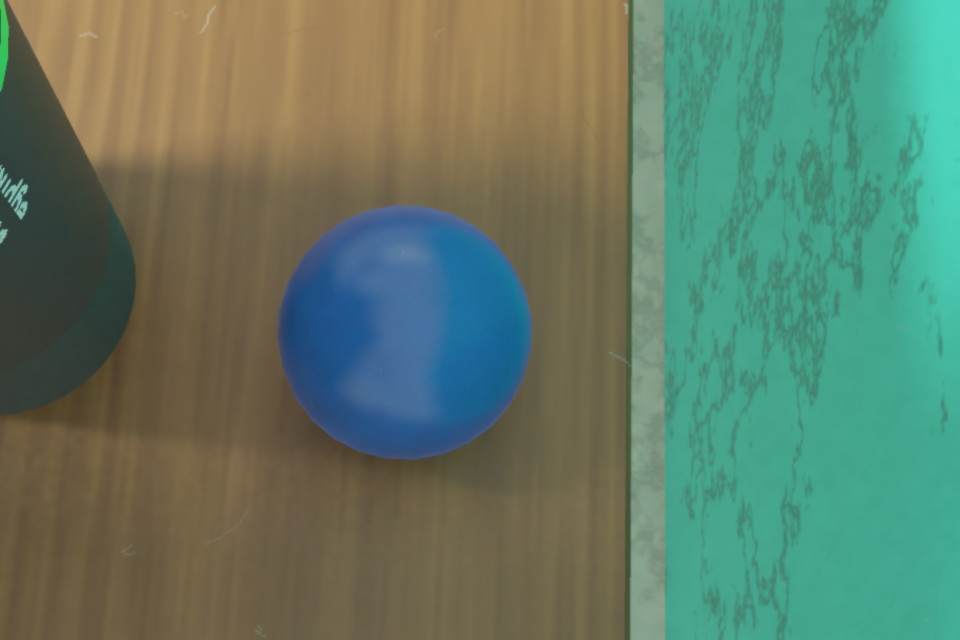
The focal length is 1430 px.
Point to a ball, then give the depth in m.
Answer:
[404,332], 0.343 m

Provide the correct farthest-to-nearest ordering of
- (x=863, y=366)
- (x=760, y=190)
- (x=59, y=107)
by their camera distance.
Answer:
(x=760, y=190) > (x=863, y=366) > (x=59, y=107)

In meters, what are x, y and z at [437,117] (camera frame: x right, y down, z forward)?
(-0.013, -0.061, 0.431)

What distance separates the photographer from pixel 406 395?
0.347m

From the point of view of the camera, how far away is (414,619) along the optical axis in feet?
1.274

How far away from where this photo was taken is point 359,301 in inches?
13.60

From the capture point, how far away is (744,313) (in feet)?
3.057

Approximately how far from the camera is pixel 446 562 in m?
0.393

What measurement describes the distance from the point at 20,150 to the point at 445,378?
11.4 centimetres

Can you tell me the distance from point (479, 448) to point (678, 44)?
882 mm

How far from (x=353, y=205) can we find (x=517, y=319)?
8.4 centimetres

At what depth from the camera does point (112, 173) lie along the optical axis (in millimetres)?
419

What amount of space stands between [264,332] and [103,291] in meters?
0.052

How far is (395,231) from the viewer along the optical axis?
35.5 cm

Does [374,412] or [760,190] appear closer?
[374,412]

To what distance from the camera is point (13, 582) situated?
1.262 ft

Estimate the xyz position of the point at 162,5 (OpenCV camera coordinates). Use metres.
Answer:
(-0.097, -0.096, 0.436)

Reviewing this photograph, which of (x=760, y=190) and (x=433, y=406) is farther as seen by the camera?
(x=760, y=190)
